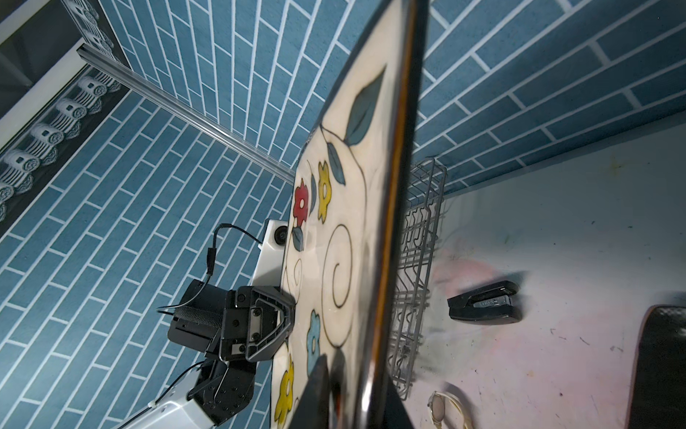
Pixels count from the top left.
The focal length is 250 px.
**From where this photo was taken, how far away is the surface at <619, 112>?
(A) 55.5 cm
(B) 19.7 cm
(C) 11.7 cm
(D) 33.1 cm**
(D)

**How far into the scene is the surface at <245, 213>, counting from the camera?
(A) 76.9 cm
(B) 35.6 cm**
(A)

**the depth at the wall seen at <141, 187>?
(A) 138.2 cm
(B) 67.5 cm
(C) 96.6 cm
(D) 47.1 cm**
(B)

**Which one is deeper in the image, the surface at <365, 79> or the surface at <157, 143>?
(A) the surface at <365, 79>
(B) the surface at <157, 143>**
(B)

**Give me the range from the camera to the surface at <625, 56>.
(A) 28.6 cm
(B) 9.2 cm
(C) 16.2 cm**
(A)

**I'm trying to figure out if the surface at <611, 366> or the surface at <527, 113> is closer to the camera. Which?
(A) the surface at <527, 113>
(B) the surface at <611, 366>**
(B)

